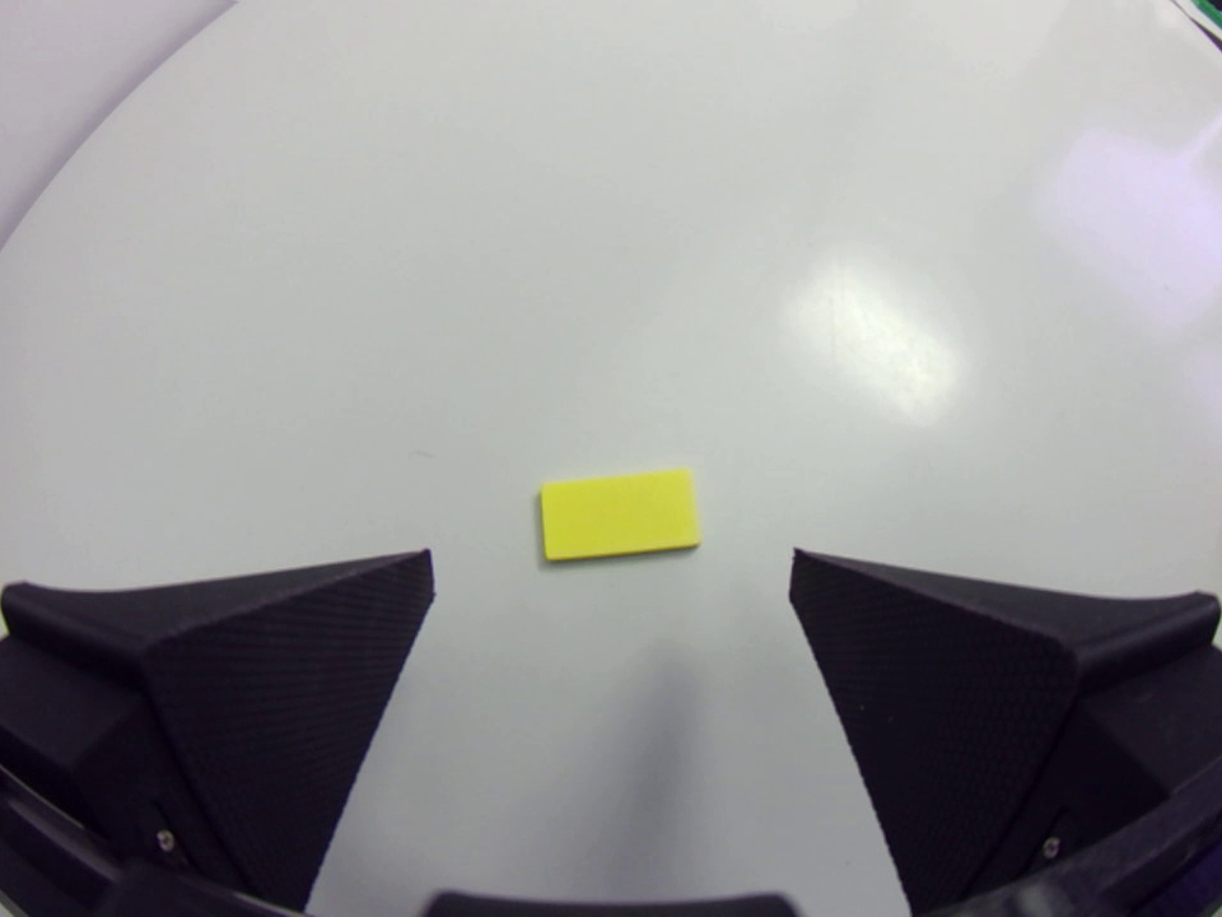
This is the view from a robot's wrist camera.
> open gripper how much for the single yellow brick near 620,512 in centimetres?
Around 2.2 cm
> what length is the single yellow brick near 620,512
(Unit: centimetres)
Around 4.2 cm
